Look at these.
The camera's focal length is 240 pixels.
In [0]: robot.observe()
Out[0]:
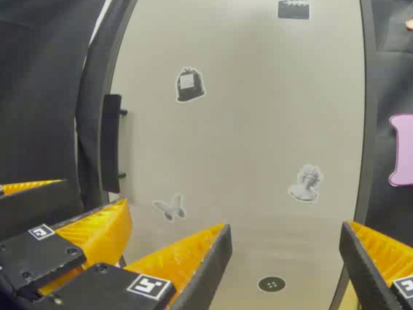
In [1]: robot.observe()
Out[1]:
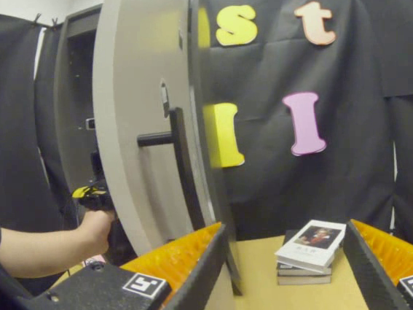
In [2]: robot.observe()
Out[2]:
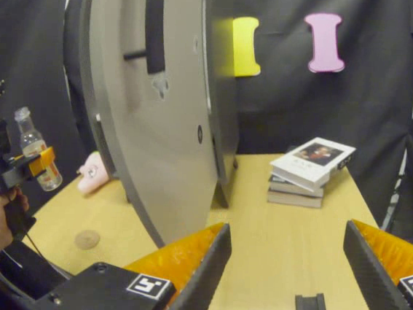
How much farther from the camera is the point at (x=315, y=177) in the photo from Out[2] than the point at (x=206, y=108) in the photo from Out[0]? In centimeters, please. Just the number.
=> 21.9
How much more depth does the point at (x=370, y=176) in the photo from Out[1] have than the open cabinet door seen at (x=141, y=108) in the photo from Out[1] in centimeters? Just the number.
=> 69.2
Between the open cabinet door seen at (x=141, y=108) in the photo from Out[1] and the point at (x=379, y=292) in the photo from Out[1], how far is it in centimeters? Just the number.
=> 20.1
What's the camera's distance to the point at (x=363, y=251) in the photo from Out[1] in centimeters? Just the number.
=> 9.3
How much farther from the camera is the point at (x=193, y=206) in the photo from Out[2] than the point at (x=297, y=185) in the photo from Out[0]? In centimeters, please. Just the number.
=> 9.8
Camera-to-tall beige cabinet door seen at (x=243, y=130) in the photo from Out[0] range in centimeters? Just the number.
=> 30.3
